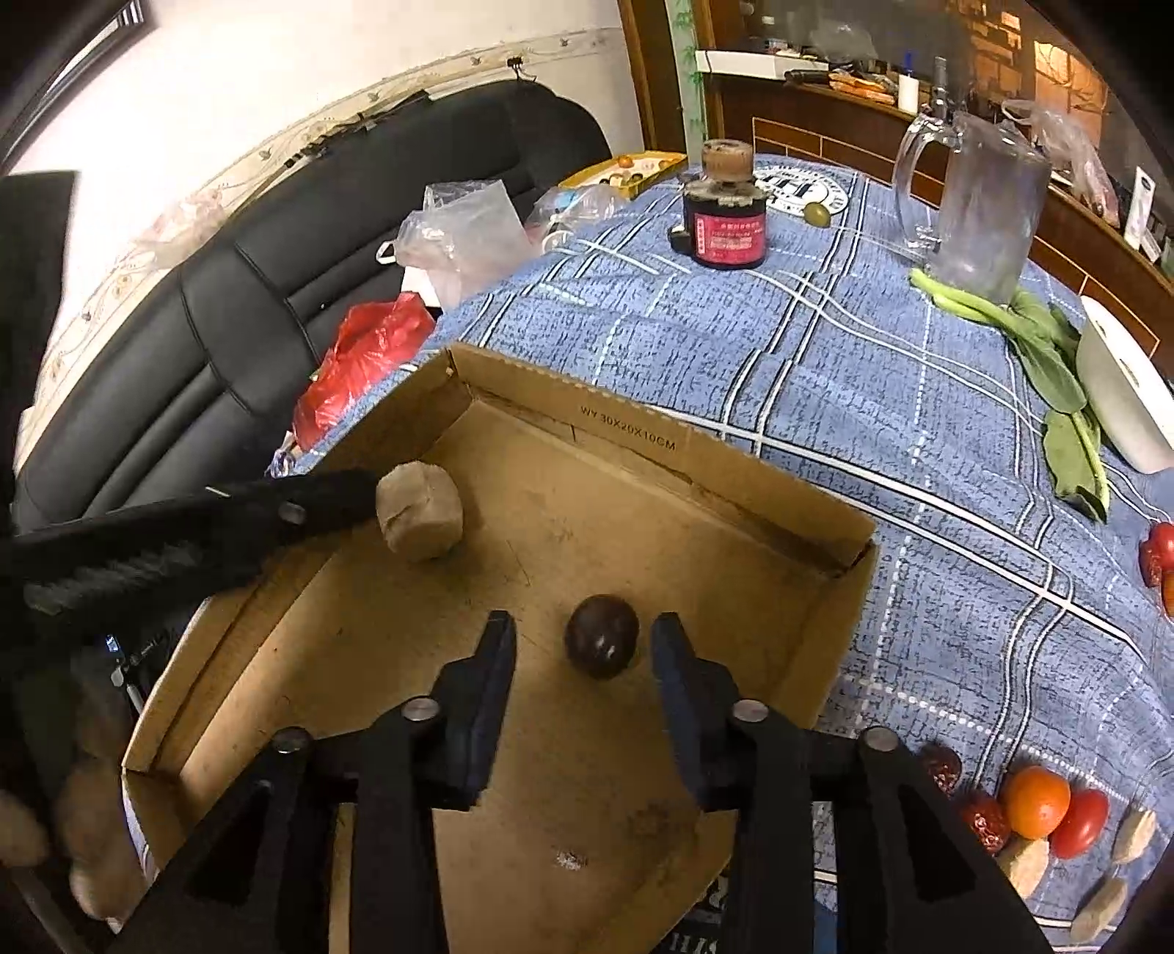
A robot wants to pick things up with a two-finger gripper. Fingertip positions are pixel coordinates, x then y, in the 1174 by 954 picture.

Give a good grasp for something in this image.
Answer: [[539, 670], [667, 608]]

